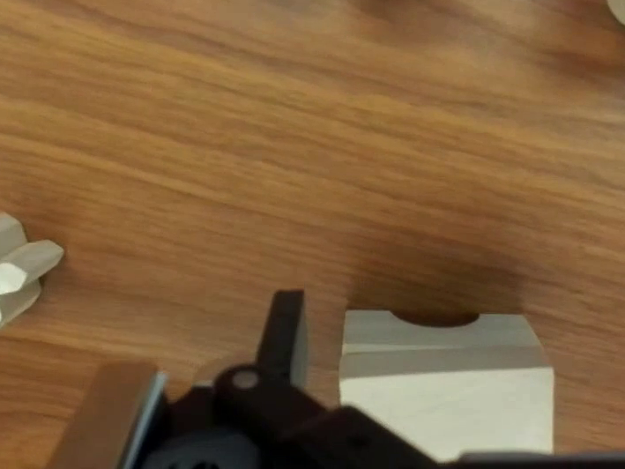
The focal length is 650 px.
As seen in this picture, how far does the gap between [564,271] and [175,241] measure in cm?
13.5

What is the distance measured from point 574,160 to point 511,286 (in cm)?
4.8

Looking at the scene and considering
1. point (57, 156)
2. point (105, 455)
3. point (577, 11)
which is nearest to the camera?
point (105, 455)

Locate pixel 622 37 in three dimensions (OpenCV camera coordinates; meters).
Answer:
(0.098, -0.063, 0.197)

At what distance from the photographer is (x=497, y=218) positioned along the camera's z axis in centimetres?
21.5

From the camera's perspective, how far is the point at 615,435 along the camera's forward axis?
0.231m

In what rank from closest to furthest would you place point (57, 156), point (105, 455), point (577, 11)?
point (105, 455)
point (577, 11)
point (57, 156)

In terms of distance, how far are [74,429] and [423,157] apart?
0.144m

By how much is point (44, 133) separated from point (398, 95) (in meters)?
0.118

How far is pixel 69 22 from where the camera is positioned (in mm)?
215

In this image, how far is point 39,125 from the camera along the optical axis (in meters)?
0.224

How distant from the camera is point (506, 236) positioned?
217 mm

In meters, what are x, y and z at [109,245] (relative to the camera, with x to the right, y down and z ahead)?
(-0.070, 0.004, 0.232)

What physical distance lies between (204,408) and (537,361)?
0.113m

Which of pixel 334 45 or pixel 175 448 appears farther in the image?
pixel 334 45

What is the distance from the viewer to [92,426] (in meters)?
0.103

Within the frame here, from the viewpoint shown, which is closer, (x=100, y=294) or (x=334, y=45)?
(x=334, y=45)

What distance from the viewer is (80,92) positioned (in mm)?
220

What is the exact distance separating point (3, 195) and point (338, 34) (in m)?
0.126

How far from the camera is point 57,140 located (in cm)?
22.5

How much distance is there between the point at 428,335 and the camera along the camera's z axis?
0.208 m

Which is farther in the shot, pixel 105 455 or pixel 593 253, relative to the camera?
pixel 593 253

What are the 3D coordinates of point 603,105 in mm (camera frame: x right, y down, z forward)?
(94, -42, 203)
